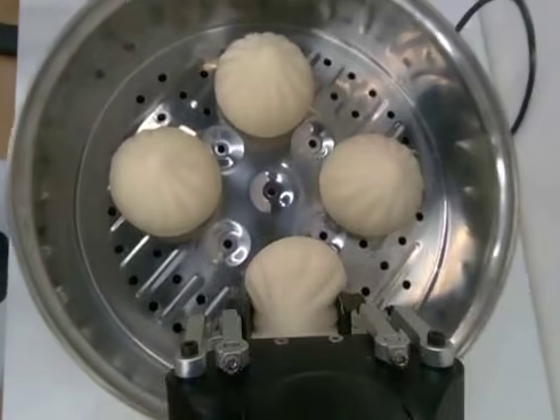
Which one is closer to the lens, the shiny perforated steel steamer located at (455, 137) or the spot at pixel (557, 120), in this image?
the shiny perforated steel steamer located at (455, 137)
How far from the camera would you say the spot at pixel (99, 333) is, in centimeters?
21.3 cm
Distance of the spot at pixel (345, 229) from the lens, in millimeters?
283 mm
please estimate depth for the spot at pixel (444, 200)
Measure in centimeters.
28.2 cm
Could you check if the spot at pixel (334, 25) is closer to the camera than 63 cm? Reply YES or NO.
YES
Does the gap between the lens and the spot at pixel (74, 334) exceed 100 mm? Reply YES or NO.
YES
